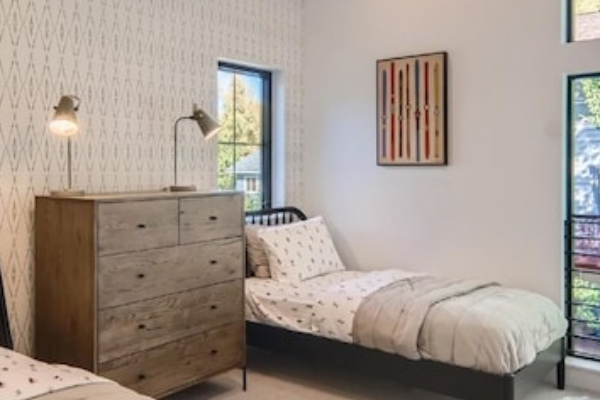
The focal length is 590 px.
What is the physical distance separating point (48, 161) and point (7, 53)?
629 millimetres

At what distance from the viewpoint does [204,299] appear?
11.3ft

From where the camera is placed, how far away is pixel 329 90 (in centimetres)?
509

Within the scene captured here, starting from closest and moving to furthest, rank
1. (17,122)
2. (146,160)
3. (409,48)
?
(17,122), (146,160), (409,48)

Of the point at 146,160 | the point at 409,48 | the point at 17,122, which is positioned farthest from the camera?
the point at 409,48

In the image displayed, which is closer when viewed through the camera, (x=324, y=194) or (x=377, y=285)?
(x=377, y=285)

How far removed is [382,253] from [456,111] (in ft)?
4.17

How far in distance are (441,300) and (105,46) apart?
2.54 metres

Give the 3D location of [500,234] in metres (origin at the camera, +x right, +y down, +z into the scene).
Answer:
(1.39, 0.24, 4.23)

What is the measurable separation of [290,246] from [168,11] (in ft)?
6.15

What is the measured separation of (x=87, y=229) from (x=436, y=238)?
2657 millimetres

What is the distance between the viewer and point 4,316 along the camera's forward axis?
9.29 ft

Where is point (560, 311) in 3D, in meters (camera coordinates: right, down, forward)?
(1.63, 0.69, 3.86)

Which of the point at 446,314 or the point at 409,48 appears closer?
the point at 446,314

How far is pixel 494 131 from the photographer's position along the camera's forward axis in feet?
13.9

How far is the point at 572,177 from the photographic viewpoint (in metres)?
4.04

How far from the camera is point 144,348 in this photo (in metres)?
3.10

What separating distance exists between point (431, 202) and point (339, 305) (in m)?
1.32

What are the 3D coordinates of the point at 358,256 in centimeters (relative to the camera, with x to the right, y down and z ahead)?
(48, 47, 500)

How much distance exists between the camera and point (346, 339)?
3.57 m

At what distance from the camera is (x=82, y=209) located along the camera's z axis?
290 cm

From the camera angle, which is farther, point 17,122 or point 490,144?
point 490,144

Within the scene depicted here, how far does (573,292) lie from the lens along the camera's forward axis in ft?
13.4
